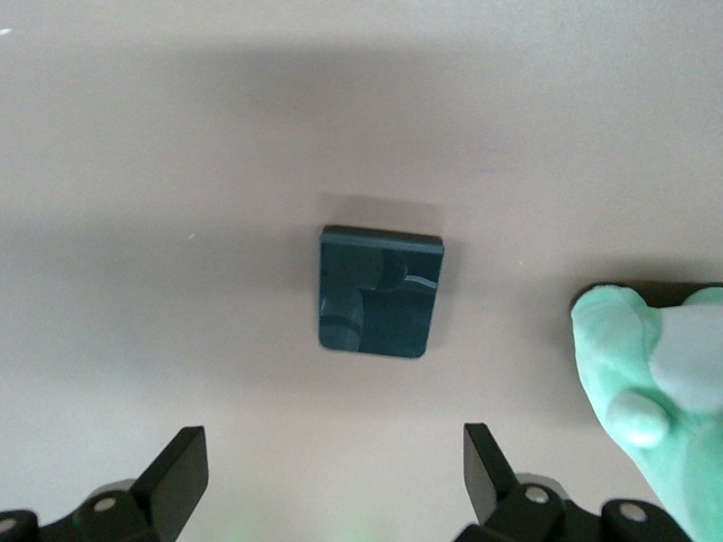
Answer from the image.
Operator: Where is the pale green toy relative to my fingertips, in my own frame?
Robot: right by 14.7 cm / up by 1.2 cm / forward by 4.3 cm
